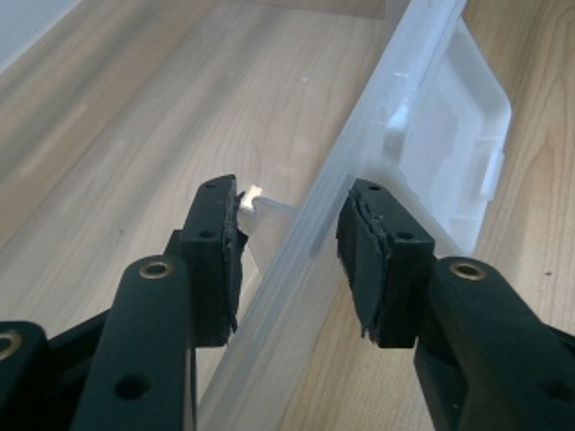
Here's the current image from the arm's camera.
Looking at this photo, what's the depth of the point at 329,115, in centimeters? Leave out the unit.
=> 23.2
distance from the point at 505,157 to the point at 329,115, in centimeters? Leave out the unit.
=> 9.5
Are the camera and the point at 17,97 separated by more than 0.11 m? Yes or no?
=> yes
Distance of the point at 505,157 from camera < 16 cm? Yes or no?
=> no
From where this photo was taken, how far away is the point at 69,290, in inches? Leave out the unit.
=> 7.4
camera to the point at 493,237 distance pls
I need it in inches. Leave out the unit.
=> 7.2
